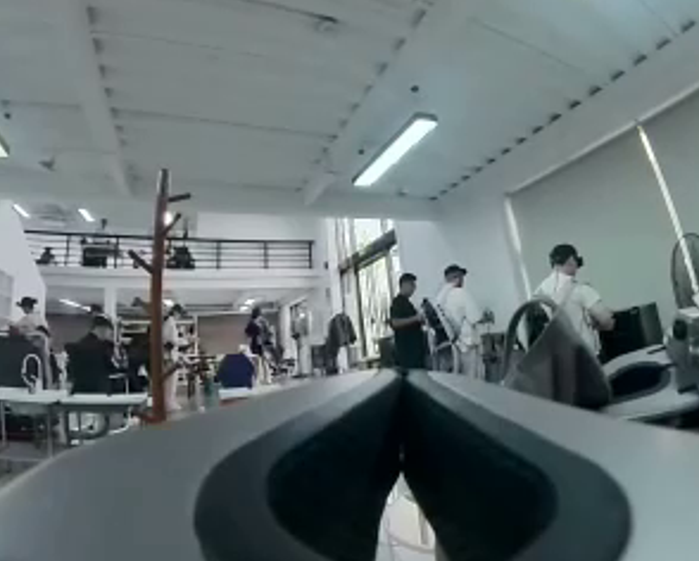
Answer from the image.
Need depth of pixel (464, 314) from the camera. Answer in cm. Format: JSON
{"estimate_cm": 347.7}
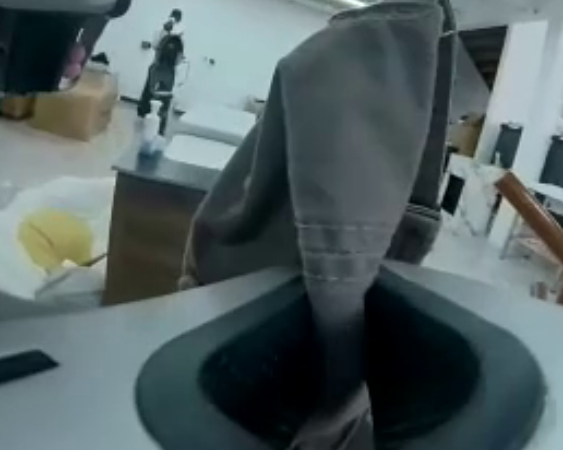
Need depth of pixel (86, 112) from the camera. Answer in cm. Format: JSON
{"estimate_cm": 301.6}
